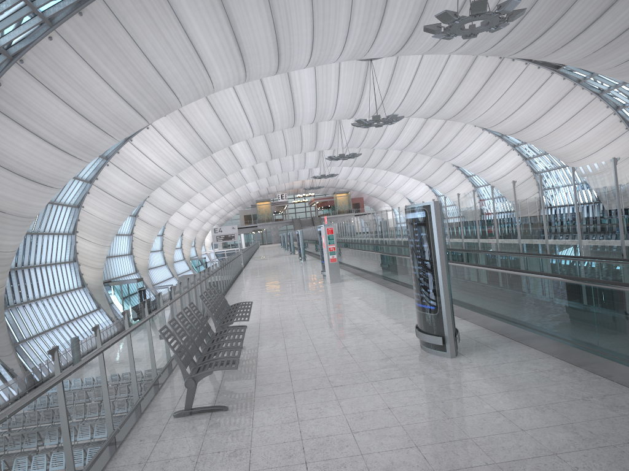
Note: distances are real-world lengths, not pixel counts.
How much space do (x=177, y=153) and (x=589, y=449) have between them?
44.1 metres

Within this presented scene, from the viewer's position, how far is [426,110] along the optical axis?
4930 centimetres

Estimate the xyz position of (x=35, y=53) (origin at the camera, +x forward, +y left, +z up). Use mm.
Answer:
(22897, 11735, 7656)

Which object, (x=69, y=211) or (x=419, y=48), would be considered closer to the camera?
(x=419, y=48)

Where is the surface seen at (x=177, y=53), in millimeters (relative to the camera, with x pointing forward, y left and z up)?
(26078, 6572, 8749)

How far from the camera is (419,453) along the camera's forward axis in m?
3.93

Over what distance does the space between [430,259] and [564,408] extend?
2.47 m

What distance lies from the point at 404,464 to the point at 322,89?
42303 mm

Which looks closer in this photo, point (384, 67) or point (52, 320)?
point (52, 320)

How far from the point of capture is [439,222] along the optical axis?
646cm

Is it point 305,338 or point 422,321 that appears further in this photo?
point 305,338

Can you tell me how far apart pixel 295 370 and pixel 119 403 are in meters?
2.20

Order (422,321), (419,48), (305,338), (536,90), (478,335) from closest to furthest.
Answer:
(422,321) → (478,335) → (305,338) → (419,48) → (536,90)

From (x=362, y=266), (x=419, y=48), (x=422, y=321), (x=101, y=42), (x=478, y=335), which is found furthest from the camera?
(x=419, y=48)

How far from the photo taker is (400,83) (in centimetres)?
4460

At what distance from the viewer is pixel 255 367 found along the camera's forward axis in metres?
7.14

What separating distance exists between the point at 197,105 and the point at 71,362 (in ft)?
130

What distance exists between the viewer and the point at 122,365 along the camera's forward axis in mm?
5534

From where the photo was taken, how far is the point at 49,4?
836 inches

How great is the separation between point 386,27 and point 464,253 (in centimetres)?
2041

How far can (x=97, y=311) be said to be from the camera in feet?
151

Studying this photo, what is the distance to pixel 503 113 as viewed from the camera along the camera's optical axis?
158ft

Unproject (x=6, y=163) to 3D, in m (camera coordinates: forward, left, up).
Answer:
(25.85, 14.62, 3.42)
